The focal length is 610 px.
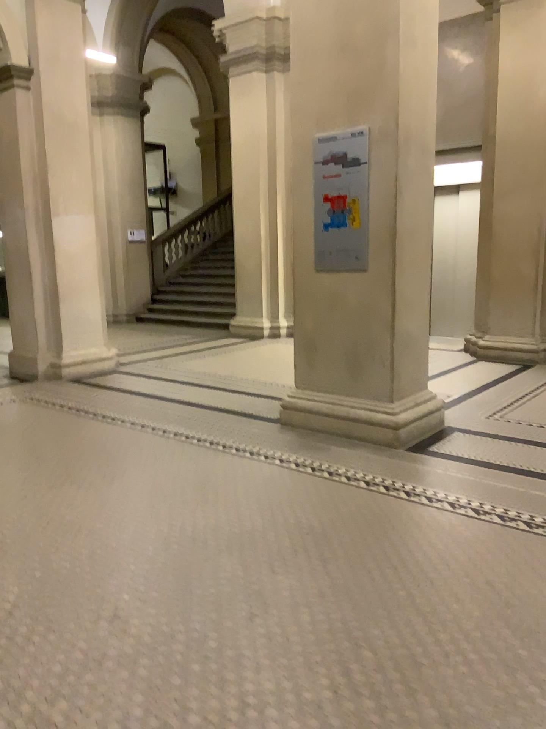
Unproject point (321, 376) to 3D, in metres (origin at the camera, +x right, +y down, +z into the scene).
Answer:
(0.36, 0.14, 4.42)

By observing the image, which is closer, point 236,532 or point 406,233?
point 236,532

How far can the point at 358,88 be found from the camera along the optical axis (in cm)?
390

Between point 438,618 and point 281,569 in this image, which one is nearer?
point 438,618

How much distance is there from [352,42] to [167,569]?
3.32 m

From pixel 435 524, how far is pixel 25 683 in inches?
74.1

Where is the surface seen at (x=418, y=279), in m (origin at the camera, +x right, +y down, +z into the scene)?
(0.99, -0.53, 4.11)

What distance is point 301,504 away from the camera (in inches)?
126

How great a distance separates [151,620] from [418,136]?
3.32 metres

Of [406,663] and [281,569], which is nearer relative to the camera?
[406,663]

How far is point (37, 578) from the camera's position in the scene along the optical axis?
2539 mm

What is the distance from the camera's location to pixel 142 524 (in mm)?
3008

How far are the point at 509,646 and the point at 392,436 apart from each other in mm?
2165

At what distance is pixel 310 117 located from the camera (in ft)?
13.8

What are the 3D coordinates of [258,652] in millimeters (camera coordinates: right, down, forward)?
(-43, 981, 2012)

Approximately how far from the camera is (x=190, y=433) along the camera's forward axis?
14.9ft

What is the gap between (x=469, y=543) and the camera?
2719 mm

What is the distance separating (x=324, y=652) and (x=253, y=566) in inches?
24.6

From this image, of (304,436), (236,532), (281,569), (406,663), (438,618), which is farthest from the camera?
(304,436)

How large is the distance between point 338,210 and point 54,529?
8.73 feet

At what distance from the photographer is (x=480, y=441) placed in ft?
13.8

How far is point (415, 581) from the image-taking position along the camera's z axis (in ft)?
7.96

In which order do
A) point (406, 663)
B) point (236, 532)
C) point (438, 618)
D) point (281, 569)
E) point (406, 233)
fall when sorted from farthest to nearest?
point (406, 233), point (236, 532), point (281, 569), point (438, 618), point (406, 663)
